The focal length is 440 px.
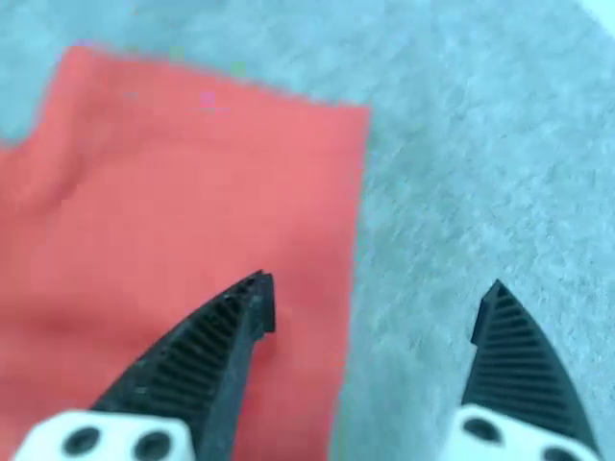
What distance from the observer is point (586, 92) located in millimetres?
258

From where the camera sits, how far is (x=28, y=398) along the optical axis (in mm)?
146

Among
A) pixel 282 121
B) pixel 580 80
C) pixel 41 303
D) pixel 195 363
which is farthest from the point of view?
pixel 580 80

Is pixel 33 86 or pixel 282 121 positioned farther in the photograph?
pixel 282 121

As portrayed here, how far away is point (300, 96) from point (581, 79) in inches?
7.17

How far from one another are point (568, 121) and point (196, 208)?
0.219m

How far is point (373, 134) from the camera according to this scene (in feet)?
0.652

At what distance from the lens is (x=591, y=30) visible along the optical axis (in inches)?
10.30

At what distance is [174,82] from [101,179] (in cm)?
4.5

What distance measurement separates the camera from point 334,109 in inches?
7.45

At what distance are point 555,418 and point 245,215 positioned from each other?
0.121m

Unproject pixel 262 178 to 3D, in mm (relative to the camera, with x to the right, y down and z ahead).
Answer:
(-16, -19, 177)

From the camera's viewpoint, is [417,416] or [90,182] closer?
[90,182]

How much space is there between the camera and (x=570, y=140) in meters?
0.253

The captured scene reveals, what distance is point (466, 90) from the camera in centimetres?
22.1

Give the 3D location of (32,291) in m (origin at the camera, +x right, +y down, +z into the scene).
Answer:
(-0.089, 0.022, 0.145)

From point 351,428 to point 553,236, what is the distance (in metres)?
0.157

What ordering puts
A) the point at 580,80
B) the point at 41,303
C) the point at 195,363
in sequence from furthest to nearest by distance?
1. the point at 580,80
2. the point at 41,303
3. the point at 195,363

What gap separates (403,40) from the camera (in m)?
0.204

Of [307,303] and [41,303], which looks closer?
[41,303]

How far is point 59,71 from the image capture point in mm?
149

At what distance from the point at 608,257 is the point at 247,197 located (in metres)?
0.236

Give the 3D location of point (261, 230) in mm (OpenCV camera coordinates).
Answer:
(-16, 2, 176)
